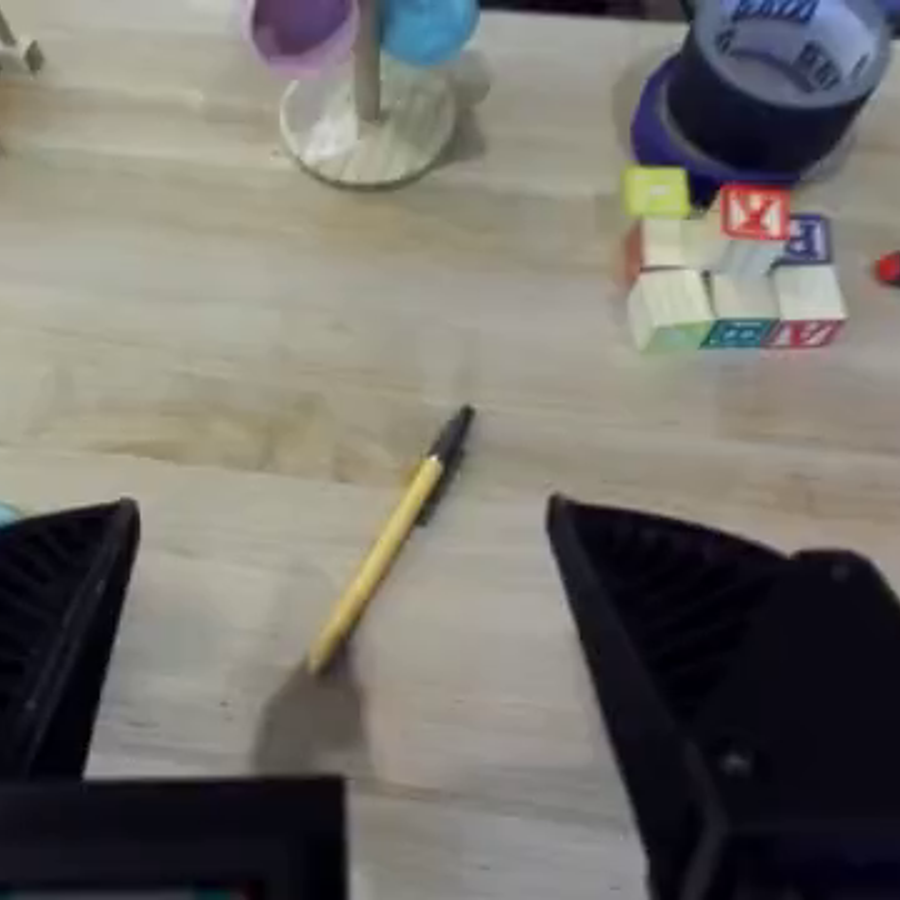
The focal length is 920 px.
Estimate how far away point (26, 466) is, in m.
0.452
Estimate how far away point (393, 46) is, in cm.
47.3
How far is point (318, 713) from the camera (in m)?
0.401
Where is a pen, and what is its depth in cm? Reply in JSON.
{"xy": [446, 453], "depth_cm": 43.5}
